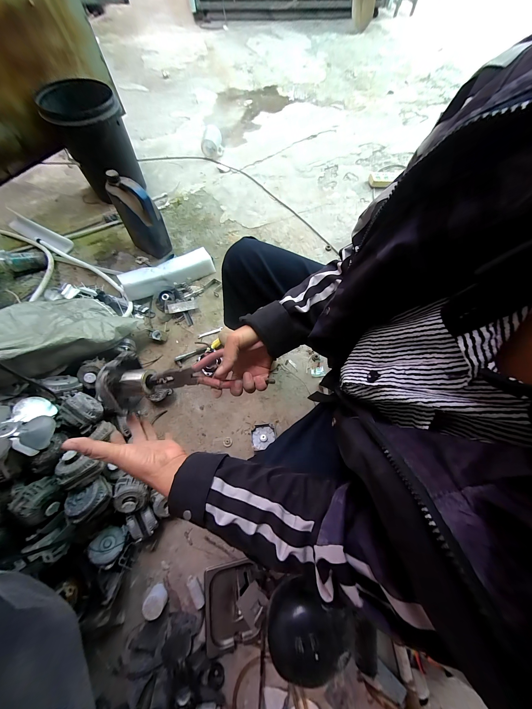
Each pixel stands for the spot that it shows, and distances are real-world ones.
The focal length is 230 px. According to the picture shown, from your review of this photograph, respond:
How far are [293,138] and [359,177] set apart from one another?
0.512 meters

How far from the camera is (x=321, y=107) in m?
1.519

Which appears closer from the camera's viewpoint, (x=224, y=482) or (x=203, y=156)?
(x=224, y=482)

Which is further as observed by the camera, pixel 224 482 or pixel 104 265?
pixel 104 265

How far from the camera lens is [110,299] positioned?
87.1 cm

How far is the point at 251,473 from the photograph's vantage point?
0.297 meters

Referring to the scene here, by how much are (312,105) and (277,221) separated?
1.136 m

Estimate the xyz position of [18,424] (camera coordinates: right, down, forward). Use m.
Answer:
(-0.573, 0.161, 0.531)

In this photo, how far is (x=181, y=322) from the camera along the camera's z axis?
912 mm

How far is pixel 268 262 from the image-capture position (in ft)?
1.509

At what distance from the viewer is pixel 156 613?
1.863 feet

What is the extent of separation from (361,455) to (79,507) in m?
0.654

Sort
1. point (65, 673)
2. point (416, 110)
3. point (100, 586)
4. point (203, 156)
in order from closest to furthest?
point (65, 673)
point (100, 586)
point (203, 156)
point (416, 110)

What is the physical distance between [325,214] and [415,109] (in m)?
1.209

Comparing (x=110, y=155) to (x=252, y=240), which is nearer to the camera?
(x=252, y=240)

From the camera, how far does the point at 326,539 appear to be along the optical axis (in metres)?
0.216

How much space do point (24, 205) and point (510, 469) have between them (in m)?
1.807

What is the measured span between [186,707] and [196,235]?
1.468 meters

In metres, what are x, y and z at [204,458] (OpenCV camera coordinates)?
(-0.083, 0.141, 0.311)

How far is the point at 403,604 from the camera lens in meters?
0.165

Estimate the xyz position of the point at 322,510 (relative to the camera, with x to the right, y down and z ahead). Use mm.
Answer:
(62, 170, 251)

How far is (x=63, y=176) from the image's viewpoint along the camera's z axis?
4.048 feet

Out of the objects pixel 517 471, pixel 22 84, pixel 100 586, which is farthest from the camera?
pixel 22 84
